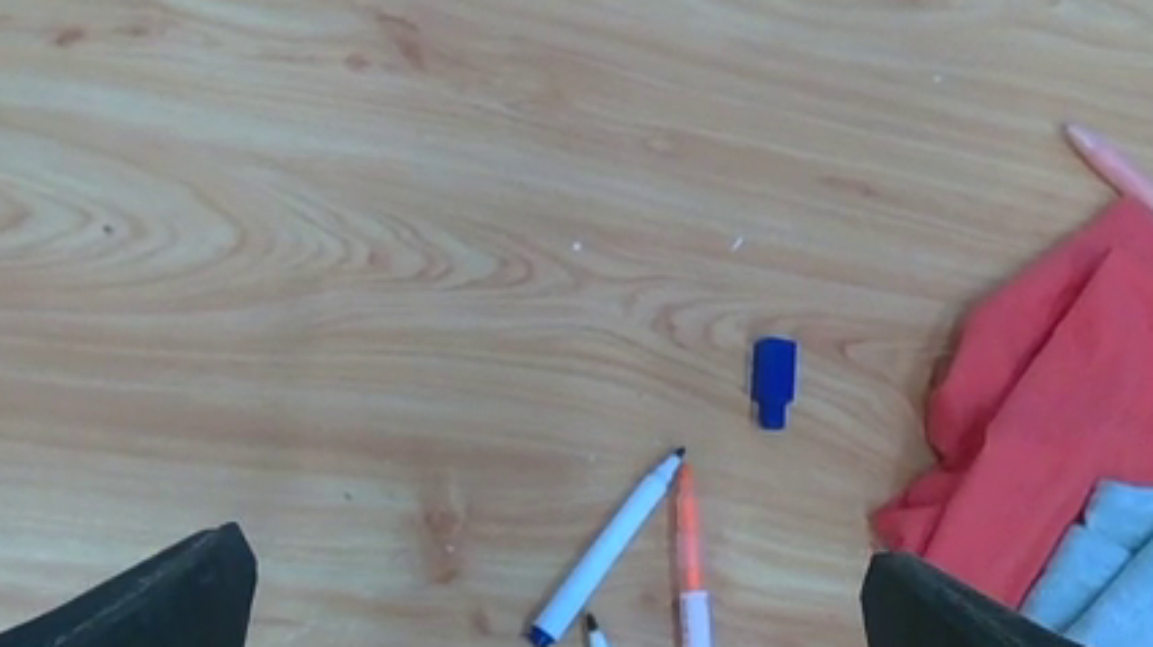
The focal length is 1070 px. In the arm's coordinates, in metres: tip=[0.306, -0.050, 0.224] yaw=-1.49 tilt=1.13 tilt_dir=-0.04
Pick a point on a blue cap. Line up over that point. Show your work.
Blue cap: pixel (773, 354)
Where the gripper would land: (392, 630)
Error right in the picture ~ 0.131 m
Error up in the picture ~ 0.104 m
Picture right, in the arm's axes = (cos(yaw), sin(yaw)) = (cos(-1.49), sin(-1.49)) = (0.081, -0.997)
Picture up, in the arm's axes = (-sin(yaw), cos(yaw)) = (0.997, 0.081)
Move = error right * picture right + error up * picture up = 0.131 * (0.081, -0.997) + 0.104 * (0.997, 0.081) = (0.114, -0.122) m
Target = tip + move = (0.306, -0.050) + (0.114, -0.122) = (0.420, -0.172) m
Distance to move = sqrt(0.114**2 + (-0.122)**2) = 0.167 m
Already lined up (within 0.02 m)? 0.167 >= 0.02, so no
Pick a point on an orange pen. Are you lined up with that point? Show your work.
Orange pen: pixel (694, 604)
Where the gripper would land: (392, 630)
Error right in the picture ~ 0.102 m
Error up in the picture ~ 0.013 m
Picture right, in the arm's axes = (cos(yaw), sin(yaw)) = (cos(-1.49), sin(-1.49)) = (0.081, -0.997)
Picture up, in the arm's axes = (-sin(yaw), cos(yaw)) = (0.997, 0.081)
Move = error right * picture right + error up * picture up = 0.102 * (0.081, -0.997) + 0.013 * (0.997, 0.081) = (0.021, -0.101) m
Target = tip + move = (0.306, -0.050) + (0.021, -0.101) = (0.327, -0.151) m
Distance to move = sqrt(0.021**2 + (-0.101)**2) = 0.103 m
Lined up (within 0.02 m)? 0.103 >= 0.02, so no
